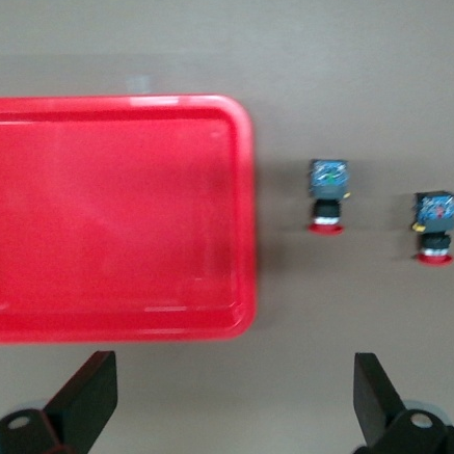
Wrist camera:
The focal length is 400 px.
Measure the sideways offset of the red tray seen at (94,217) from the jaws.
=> 0.17 metres left.
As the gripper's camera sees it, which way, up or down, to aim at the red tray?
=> Up.
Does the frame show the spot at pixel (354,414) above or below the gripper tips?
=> Below.
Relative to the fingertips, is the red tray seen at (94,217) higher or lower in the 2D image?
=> Higher.
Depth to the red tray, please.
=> 0.44 metres.
